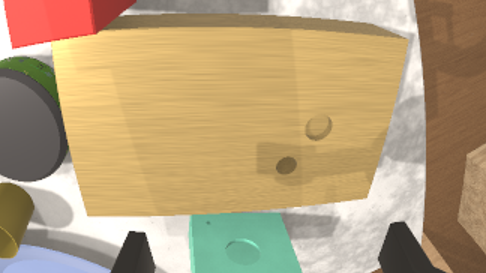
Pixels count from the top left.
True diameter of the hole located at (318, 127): 2 cm
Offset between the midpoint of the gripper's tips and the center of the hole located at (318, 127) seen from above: 5 cm
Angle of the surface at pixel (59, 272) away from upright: 90 degrees
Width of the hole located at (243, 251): 3 cm
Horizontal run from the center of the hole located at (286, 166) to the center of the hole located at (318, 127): 3 cm
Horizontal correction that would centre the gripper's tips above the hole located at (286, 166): 4 cm
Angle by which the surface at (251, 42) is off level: 0 degrees
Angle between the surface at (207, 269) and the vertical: 0 degrees
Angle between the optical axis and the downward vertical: 31 degrees
